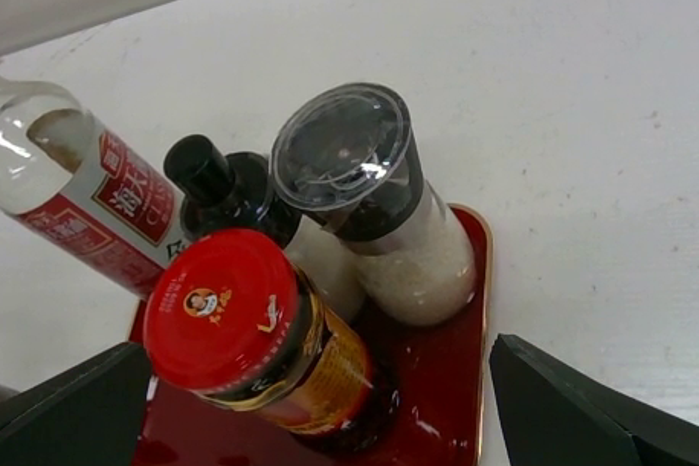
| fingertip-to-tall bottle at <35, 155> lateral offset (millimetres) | left 127 |
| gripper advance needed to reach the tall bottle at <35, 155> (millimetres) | 127 |
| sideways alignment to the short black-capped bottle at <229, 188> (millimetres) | left 43 |
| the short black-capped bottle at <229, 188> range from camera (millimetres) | 269 |
